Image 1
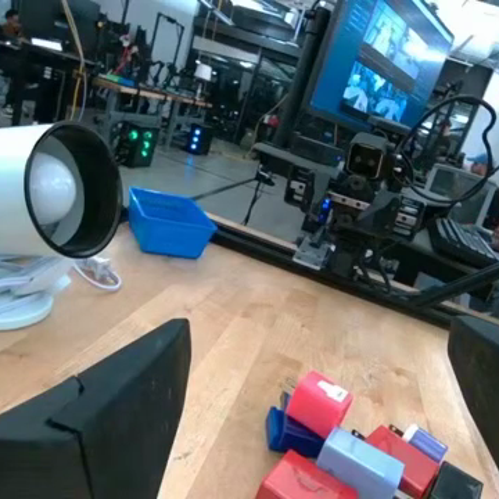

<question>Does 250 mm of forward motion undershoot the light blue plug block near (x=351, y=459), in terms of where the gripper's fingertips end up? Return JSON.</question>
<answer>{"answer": false}</answer>
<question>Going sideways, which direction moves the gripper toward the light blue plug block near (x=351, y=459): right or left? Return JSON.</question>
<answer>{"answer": "right"}</answer>
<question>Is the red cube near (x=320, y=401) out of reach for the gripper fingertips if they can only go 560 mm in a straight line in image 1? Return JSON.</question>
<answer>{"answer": false}</answer>
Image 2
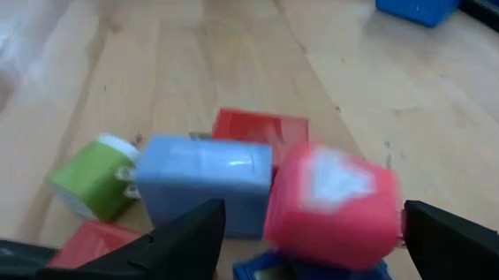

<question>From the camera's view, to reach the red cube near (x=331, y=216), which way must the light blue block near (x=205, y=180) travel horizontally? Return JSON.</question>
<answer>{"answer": "right"}</answer>
